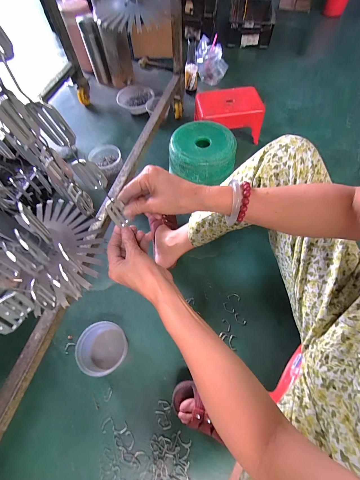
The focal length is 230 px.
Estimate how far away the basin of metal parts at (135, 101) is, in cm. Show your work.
Endpoints: (116, 96), (154, 96)
Physical span ≈ 17.0 cm
Span in the image = 154 − 116 = 38 px
Depth = focal length × physical span / span in the image = 230 × 17.0 / 38 = 102.9 cm
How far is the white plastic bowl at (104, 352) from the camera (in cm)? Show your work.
Endpoints: (100, 321), (100, 377)
Physical span ≈ 14.1 cm
Span in the image = 377 − 321 = 56 px
Depth = focal length × physical span / span in the image = 230 × 14.1 / 56 = 57.9 cm
